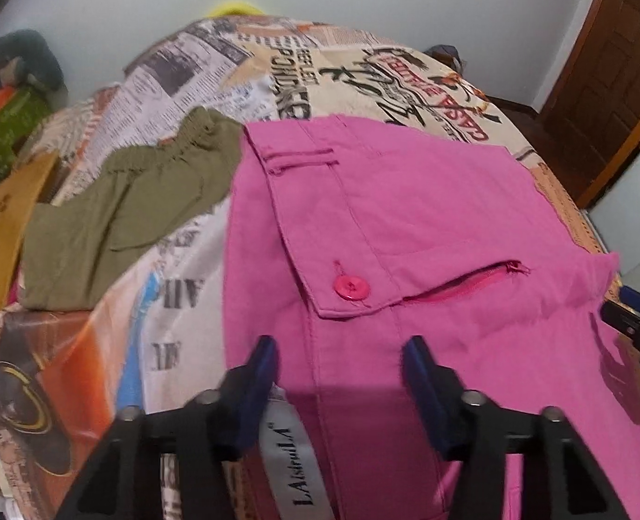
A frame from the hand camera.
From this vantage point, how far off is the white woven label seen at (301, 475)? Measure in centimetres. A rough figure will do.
8 centimetres
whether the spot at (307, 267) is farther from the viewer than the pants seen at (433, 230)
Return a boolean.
false
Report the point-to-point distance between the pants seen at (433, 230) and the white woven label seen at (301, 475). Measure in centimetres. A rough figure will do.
15 centimetres
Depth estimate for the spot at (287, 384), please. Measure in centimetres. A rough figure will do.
11 centimetres
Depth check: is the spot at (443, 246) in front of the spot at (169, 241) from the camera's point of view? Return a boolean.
true
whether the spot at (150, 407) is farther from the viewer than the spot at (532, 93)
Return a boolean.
false
